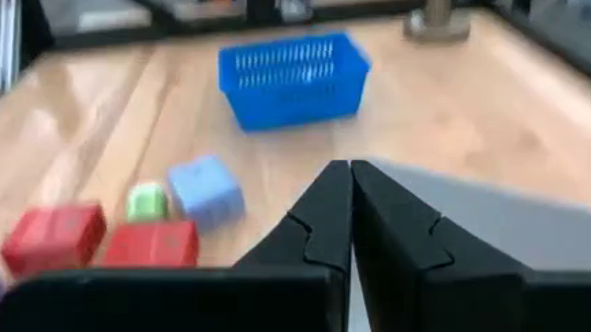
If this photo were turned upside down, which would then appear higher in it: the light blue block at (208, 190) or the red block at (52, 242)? the red block
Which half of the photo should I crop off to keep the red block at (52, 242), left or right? right
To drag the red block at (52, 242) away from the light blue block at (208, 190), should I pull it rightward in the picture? no
